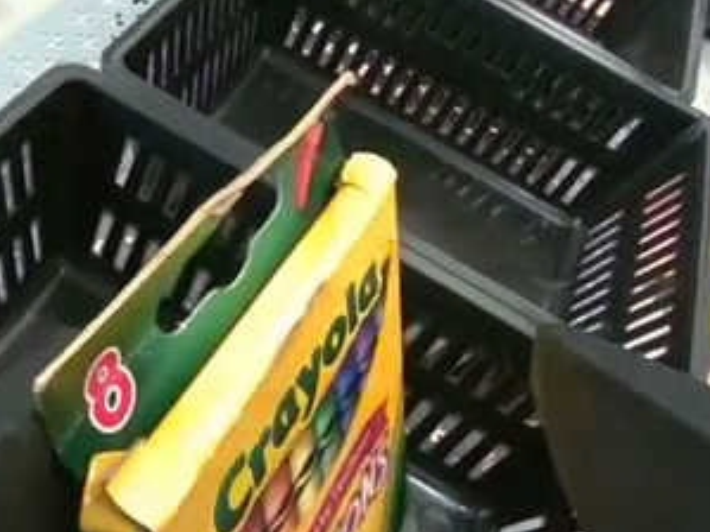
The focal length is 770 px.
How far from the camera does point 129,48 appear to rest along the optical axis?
17.2cm

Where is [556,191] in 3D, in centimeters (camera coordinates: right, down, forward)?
(6.8, -2.6, 27.1)

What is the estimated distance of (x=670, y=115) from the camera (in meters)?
0.24

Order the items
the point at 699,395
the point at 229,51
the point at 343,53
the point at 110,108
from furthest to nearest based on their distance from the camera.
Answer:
the point at 343,53 → the point at 229,51 → the point at 110,108 → the point at 699,395

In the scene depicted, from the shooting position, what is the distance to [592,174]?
0.879 feet

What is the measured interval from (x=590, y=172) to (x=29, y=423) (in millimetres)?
229

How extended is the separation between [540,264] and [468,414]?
87 millimetres

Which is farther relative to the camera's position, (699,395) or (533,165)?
(533,165)

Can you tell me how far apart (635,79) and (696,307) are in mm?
79

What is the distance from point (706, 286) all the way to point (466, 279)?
0.08m

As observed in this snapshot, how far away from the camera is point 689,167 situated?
0.779 ft

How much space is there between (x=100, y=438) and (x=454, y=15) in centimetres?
19.7

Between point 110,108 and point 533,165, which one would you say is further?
point 533,165

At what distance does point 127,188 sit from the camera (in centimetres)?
17.7

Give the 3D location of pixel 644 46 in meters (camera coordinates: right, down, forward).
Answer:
(0.111, -0.085, 0.308)

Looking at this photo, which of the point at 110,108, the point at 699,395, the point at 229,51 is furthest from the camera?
the point at 229,51

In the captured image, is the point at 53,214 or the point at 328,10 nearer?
the point at 53,214

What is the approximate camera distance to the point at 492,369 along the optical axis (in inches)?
6.92

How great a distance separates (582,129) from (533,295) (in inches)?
2.20

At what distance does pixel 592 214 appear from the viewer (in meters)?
0.27

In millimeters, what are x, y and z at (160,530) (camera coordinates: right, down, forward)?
(-20, 27, 77)

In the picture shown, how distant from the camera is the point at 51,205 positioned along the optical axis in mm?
177

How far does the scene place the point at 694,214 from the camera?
222mm
